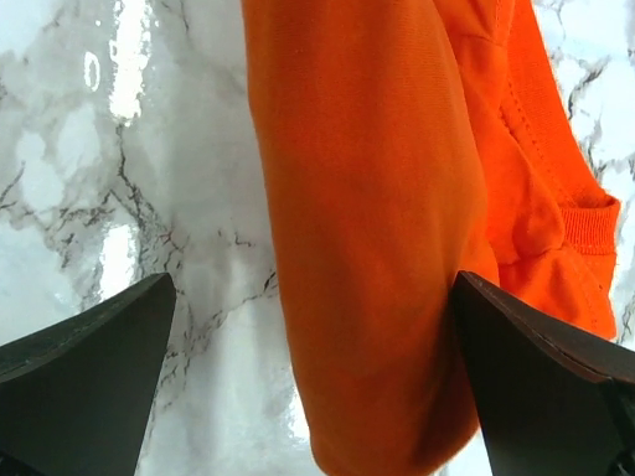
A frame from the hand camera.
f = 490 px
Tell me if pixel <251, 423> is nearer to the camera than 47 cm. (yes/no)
yes
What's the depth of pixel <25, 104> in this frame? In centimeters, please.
16.8
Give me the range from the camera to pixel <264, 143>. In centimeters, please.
11.2
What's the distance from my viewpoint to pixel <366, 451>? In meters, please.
0.125
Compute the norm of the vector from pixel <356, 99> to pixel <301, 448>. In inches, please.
5.8
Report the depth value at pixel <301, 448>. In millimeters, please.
198
